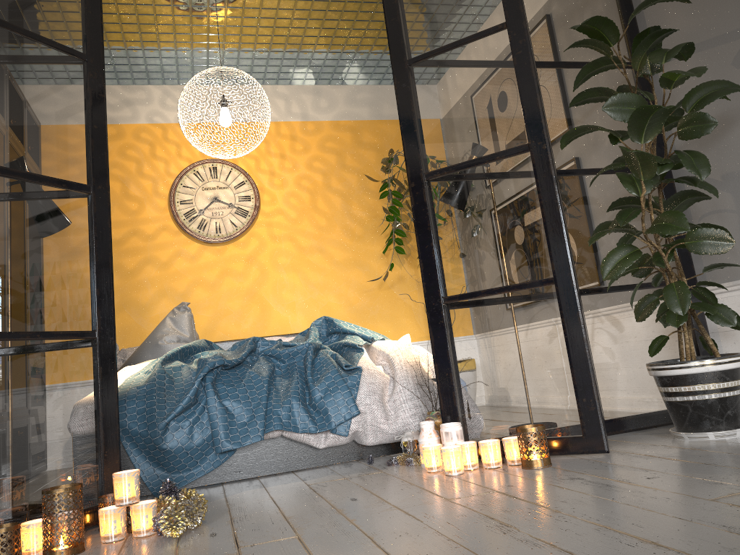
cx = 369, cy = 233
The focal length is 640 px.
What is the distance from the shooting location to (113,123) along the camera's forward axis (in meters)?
5.25

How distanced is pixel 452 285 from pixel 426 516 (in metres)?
1.12

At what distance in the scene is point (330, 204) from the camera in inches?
219

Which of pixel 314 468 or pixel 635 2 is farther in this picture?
pixel 635 2

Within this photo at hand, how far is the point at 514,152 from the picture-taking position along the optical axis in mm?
2634

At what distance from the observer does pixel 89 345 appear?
2306mm

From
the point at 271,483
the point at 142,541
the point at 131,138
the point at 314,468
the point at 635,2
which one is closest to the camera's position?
the point at 142,541

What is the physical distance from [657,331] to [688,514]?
1.67 meters

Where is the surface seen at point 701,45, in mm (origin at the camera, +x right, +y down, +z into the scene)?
(1553, -884, 2997)

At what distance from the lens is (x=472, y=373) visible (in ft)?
8.61

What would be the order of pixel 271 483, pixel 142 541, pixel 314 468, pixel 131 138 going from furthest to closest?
pixel 131 138 → pixel 314 468 → pixel 271 483 → pixel 142 541

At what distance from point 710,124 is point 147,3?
11.6 ft

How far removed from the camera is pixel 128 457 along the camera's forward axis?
9.08 ft

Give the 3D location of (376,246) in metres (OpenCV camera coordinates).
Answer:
(0.06, 0.11, 5.57)

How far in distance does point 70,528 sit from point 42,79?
1.56m

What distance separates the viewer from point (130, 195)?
5.14m

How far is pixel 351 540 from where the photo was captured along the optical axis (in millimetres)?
1607

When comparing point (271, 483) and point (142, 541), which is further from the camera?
point (271, 483)

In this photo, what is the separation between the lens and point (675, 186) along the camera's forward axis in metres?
3.21

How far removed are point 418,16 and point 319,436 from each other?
1.98 metres

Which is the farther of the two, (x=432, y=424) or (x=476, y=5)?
(x=476, y=5)

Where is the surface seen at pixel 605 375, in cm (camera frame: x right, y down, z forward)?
(106, 64, 288)

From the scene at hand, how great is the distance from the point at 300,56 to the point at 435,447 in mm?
3691
